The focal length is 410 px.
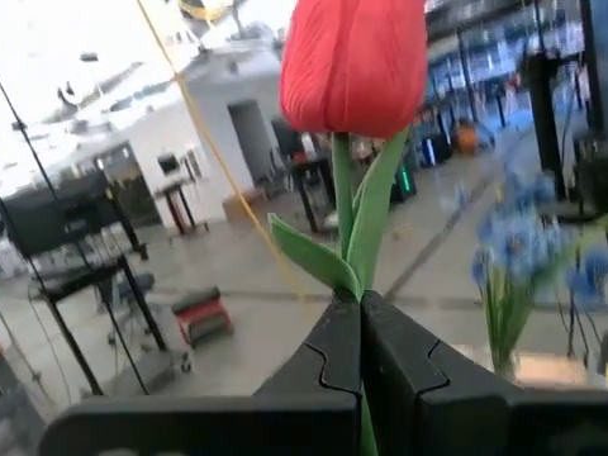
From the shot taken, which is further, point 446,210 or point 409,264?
point 446,210

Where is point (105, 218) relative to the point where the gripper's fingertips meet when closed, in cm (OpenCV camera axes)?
(-135.5, -8.4, 269.5)

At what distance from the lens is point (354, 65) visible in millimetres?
97

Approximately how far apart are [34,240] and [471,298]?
2859mm

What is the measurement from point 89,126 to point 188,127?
1260 mm

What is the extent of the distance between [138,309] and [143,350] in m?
0.34

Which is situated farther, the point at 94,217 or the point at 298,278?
the point at 298,278

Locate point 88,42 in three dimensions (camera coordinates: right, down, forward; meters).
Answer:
(-2.560, -2.203, 4.911)

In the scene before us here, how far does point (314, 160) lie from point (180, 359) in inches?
109.71

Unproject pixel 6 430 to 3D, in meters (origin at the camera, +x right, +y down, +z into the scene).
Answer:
(-1.684, 1.147, 2.334)

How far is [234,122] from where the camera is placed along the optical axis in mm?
5996

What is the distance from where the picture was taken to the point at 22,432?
2360mm

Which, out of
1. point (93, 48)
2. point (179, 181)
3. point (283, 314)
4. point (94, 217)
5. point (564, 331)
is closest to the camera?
point (564, 331)

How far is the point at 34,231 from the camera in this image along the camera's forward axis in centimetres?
254.2

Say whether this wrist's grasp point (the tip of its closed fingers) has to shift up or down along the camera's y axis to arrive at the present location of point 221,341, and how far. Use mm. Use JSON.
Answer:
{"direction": "down", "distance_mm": 875}

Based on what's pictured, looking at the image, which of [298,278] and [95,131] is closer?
[298,278]

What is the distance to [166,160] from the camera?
19.228 ft

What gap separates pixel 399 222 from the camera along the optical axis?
4812 mm

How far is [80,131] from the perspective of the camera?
523.1 cm

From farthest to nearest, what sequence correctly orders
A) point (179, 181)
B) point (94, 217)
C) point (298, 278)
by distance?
1. point (179, 181)
2. point (298, 278)
3. point (94, 217)

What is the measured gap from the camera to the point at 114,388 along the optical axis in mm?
2773

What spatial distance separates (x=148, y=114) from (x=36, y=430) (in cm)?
426.9

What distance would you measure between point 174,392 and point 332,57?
2996 mm

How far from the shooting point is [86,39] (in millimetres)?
4894

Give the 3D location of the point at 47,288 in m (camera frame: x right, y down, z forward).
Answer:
(-1.580, 0.372, 2.546)

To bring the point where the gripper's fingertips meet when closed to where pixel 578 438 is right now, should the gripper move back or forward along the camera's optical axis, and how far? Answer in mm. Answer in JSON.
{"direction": "back", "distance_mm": 75}

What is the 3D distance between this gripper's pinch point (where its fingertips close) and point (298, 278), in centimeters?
398.8
